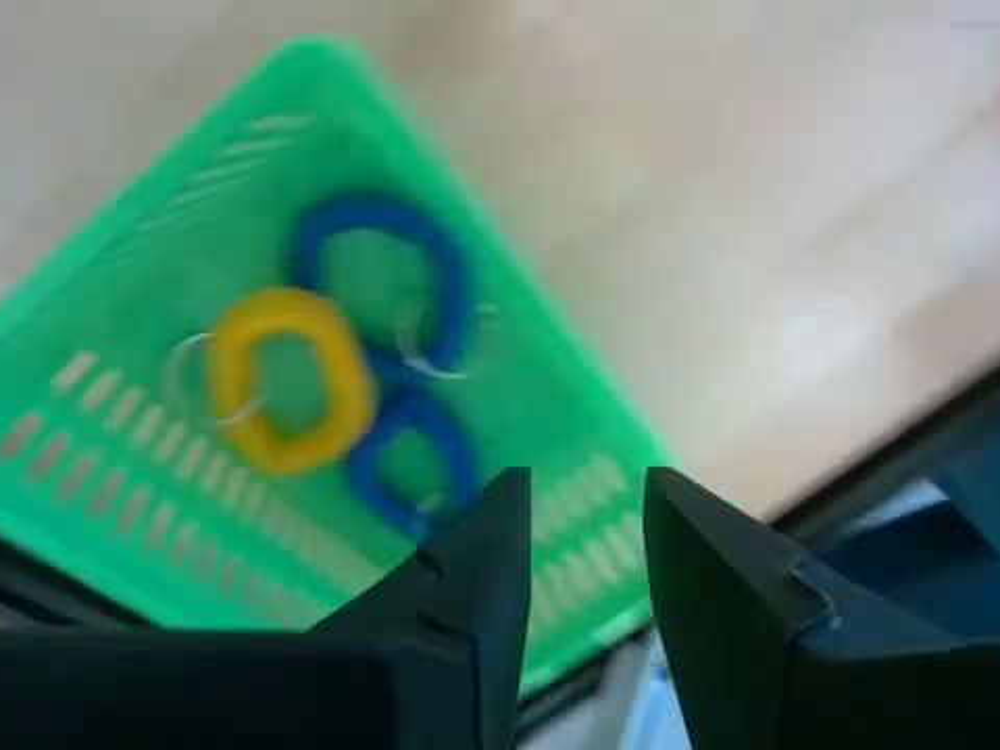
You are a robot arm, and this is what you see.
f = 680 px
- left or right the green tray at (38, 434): Left
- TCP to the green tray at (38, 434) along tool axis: 3.6cm
